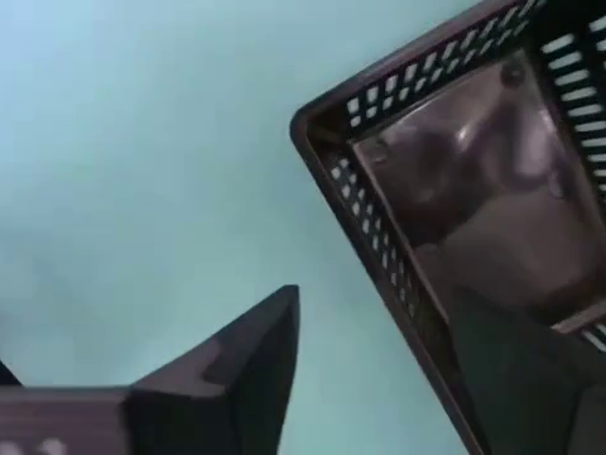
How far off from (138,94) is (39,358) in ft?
0.428

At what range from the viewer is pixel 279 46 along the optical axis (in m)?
0.163

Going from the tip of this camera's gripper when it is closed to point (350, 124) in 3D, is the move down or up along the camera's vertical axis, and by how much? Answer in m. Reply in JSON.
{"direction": "up", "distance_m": 0.057}

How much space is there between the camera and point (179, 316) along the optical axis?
0.191 meters

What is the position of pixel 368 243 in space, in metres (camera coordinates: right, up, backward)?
(0.020, -0.005, -0.126)

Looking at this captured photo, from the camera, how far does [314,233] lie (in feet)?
0.585

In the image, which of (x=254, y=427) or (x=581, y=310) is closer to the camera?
(x=254, y=427)

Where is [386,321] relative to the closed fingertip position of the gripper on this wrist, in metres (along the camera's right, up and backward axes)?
(0.019, -0.023, -0.077)

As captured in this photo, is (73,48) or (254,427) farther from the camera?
(73,48)

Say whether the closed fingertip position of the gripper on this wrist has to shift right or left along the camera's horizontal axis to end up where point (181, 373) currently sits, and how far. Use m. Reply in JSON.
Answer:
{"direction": "left", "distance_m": 0.038}

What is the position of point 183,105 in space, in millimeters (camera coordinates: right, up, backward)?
(-48, 49, -171)

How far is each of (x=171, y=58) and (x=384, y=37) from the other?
0.085m

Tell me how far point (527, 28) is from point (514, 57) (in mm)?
15

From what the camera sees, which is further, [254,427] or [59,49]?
[59,49]

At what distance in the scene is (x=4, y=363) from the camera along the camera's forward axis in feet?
0.659

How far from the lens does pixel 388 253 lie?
148mm

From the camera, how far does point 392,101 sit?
0.146 metres

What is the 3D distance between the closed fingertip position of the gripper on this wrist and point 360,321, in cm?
8.1

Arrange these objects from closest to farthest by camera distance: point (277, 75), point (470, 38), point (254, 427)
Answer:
point (254, 427)
point (470, 38)
point (277, 75)

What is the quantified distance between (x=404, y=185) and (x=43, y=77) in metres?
0.152

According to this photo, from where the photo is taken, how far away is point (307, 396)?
7.70 inches

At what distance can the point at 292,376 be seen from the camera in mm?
95

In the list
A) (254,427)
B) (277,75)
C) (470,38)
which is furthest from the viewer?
(277,75)

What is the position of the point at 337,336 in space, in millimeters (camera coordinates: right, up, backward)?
(16, -51, -188)

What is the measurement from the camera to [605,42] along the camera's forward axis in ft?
0.413

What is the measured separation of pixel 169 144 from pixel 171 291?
0.064 metres

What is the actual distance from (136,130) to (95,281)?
0.070m
